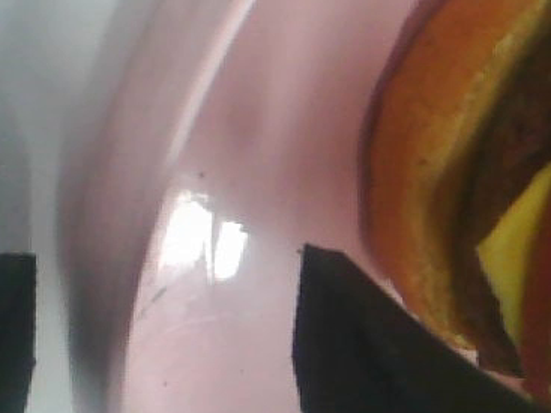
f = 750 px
<question>Are the gripper and the small brown-bunned burger aligned to within 0.04 m?</question>
<answer>No</answer>
<question>Are the gripper and the pink plate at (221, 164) aligned to within 0.03 m?</question>
<answer>Yes</answer>
<question>How far is it, along the gripper's heading, from the fingertips to the small brown-bunned burger? Tell me briefly.</question>
<answer>The small brown-bunned burger is 0.035 m ahead.</answer>
<question>How far in front of the end effector tip, along its axis, is the pink plate? Tell me briefly.</question>
<answer>0.039 m forward.</answer>
